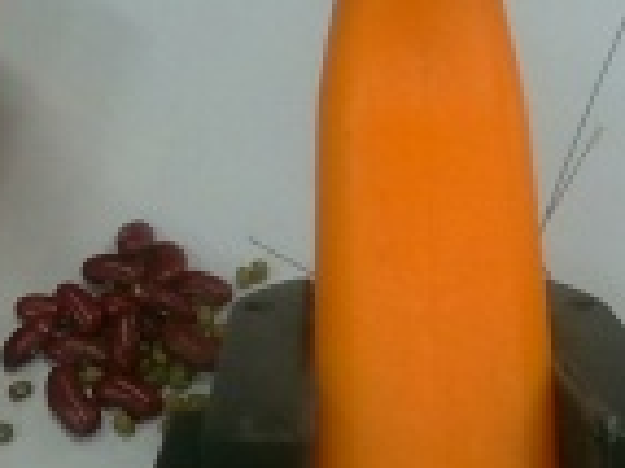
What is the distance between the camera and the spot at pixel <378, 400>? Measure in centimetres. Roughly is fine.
9cm
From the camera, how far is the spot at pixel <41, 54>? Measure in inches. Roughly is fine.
11in
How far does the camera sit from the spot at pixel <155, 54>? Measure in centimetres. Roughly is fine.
27cm
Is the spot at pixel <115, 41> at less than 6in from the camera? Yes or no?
no
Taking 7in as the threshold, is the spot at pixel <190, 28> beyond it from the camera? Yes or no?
yes
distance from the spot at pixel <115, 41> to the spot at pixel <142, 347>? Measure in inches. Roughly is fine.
4in
